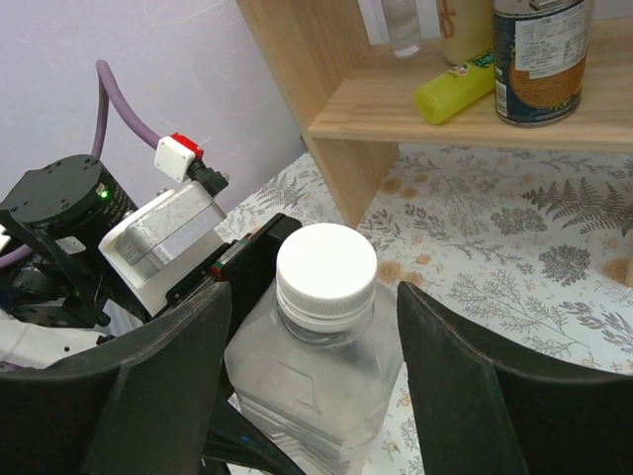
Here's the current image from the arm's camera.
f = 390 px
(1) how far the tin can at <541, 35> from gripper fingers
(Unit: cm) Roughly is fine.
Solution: Roughly 29 cm.
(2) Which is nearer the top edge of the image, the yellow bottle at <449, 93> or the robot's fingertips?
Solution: The yellow bottle at <449, 93> is closer to the top edge than the robot's fingertips.
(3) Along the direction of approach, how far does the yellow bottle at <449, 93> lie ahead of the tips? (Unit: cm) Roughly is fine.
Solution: 29 cm or so.
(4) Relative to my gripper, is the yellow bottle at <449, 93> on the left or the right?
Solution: Should be right.
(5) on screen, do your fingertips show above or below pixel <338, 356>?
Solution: The fingertips appear above pixel <338, 356> in the image.
